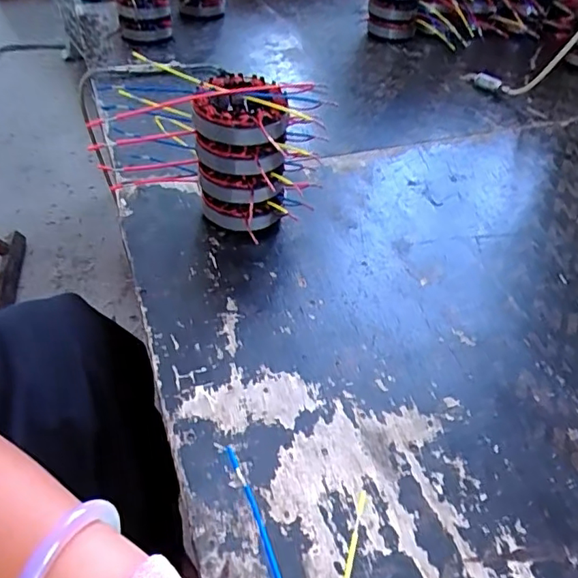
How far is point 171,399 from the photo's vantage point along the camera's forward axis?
411 mm

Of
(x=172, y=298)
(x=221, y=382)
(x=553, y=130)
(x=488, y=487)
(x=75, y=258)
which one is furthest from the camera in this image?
(x=75, y=258)

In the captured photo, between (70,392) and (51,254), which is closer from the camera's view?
(70,392)

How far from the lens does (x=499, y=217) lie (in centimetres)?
60.8

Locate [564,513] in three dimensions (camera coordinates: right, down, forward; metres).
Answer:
(0.188, 0.153, 0.367)

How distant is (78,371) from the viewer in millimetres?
445

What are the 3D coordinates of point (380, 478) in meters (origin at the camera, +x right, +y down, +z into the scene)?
(0.064, 0.133, 0.377)

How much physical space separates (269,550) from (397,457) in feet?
0.38

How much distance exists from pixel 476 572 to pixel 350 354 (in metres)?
0.18

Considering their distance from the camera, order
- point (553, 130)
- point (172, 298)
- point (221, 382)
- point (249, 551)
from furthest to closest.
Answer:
point (553, 130)
point (172, 298)
point (221, 382)
point (249, 551)

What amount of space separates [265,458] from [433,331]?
19.4 cm

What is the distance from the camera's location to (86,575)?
242 millimetres

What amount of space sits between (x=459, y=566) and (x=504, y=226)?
1.244 ft

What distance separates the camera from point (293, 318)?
480 mm

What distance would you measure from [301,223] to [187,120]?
0.503ft

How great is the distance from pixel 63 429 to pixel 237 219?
248mm

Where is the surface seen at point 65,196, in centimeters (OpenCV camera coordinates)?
(-67.1, -27.7, 161.2)

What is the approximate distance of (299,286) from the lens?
50.6 cm

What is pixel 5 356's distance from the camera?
1.442ft

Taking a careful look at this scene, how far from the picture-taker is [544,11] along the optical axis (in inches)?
39.03

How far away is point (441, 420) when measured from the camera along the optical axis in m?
0.41

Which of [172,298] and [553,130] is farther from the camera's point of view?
[553,130]

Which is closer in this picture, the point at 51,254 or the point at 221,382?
the point at 221,382
